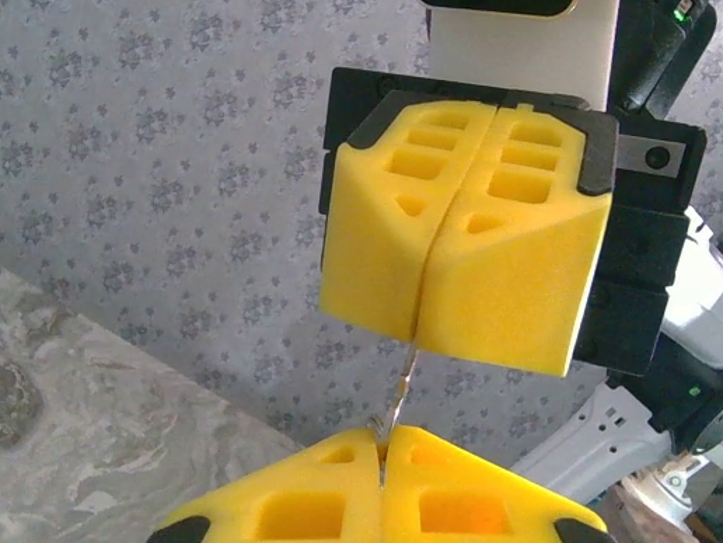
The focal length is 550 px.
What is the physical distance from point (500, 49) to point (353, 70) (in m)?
0.040

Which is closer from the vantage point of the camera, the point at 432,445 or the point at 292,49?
the point at 432,445

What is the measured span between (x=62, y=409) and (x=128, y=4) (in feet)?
1.476

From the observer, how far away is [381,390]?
0.772 m

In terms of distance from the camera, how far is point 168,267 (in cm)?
71.9

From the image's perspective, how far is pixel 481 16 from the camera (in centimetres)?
14.2

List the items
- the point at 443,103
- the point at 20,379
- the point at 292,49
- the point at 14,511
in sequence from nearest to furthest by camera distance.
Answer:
the point at 443,103 < the point at 14,511 < the point at 20,379 < the point at 292,49

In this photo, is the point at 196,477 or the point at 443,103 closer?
the point at 443,103

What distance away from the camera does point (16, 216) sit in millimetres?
699

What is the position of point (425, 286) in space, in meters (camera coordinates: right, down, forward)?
(0.009, 0.002, 0.080)

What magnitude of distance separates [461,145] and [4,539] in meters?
0.458

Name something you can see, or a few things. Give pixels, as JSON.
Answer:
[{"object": "thin silvery key", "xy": [402, 393]}]

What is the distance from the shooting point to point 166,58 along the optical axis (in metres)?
0.645

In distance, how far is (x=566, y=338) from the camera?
9.5 centimetres

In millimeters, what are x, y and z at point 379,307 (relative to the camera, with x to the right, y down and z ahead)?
(3, 6, 88)

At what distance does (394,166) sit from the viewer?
10.4 cm

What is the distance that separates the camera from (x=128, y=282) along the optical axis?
0.725 m

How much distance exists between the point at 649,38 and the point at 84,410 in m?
0.560
